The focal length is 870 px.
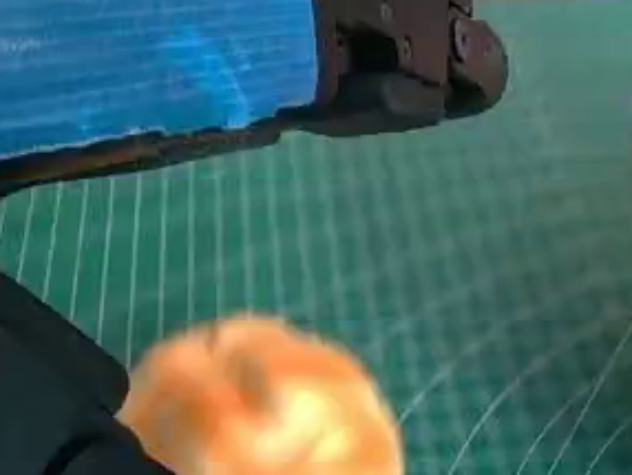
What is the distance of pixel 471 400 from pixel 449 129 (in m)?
0.123

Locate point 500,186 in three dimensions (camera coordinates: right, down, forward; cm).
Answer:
(6.7, -1.8, 31.7)

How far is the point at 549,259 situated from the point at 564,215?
2.2 centimetres

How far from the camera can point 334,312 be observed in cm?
28.0

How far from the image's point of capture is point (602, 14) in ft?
1.274

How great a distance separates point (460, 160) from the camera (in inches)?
12.85

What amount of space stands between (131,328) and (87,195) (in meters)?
0.065

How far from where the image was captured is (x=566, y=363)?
10.40 inches

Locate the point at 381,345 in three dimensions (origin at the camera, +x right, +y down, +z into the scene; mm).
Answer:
(20, 34, 271)

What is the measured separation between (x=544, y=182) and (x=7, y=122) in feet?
0.908

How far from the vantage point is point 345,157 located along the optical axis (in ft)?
1.078

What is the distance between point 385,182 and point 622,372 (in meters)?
0.108

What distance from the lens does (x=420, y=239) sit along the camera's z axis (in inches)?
11.81

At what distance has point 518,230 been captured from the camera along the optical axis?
0.990 feet

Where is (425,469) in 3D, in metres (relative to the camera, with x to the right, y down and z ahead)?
(0.031, 0.065, 0.242)

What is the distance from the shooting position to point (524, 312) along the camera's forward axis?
0.278m

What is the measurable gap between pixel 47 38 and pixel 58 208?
260 mm

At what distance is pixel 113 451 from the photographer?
92 millimetres
